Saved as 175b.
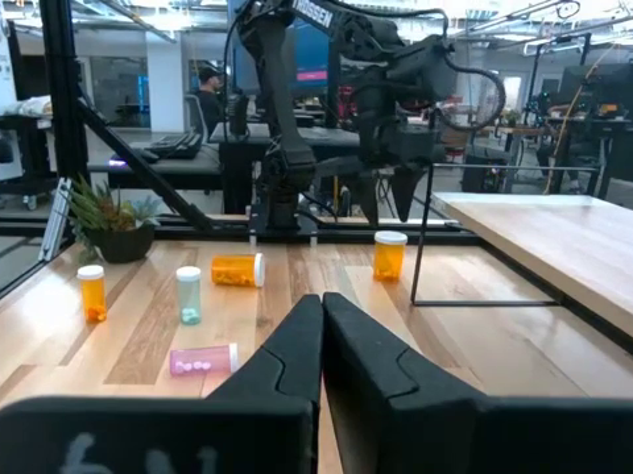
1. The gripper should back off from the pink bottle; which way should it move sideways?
right
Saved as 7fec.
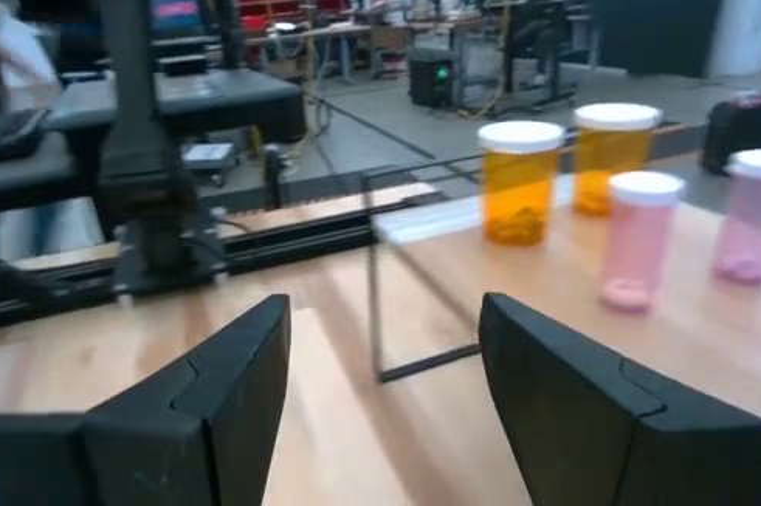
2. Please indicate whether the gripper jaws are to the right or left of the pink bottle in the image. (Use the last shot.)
left
